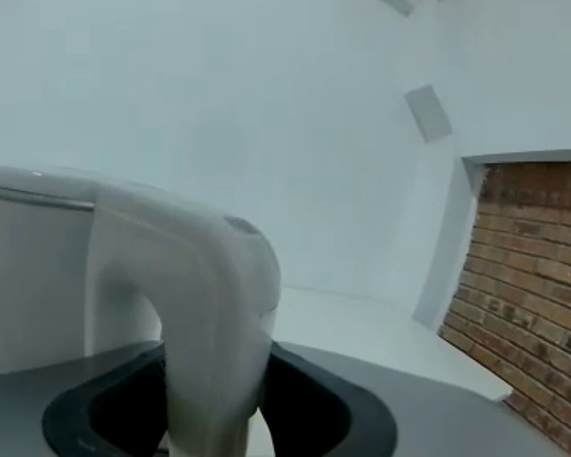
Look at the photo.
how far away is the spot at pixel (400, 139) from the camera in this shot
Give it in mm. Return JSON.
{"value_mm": 923}

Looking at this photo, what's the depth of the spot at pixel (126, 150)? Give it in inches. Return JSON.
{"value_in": 23.1}

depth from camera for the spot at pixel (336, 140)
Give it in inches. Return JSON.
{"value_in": 32.4}

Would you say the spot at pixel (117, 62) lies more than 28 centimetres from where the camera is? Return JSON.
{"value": true}

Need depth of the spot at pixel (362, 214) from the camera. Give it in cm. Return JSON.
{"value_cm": 90.1}

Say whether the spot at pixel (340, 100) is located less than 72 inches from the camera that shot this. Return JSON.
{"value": true}

